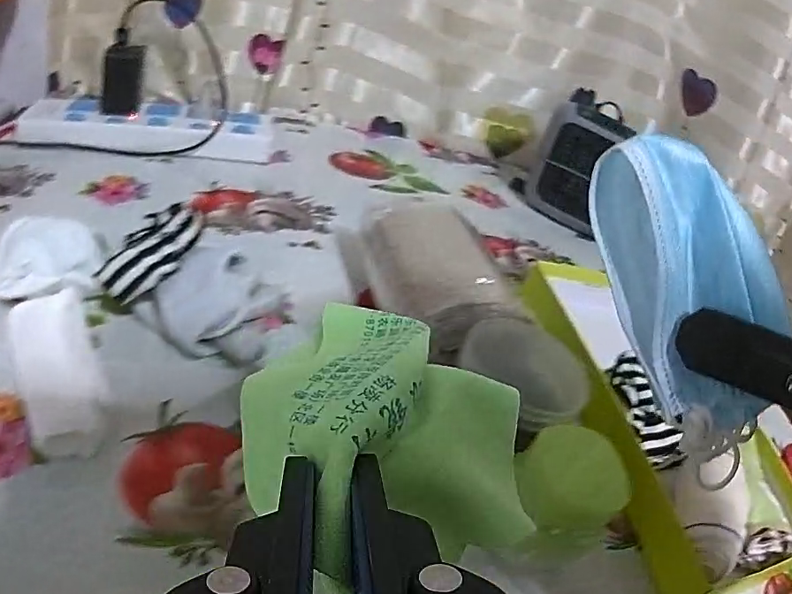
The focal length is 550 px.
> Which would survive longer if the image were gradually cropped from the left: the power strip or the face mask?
The face mask.
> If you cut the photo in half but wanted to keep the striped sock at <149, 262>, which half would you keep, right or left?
Left.
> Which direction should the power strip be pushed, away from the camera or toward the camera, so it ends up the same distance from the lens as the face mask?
Toward the camera.
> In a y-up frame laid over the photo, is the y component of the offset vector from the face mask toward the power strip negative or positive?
Positive.
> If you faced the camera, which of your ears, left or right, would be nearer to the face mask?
Left.
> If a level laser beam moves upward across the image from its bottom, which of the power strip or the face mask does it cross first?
The face mask.
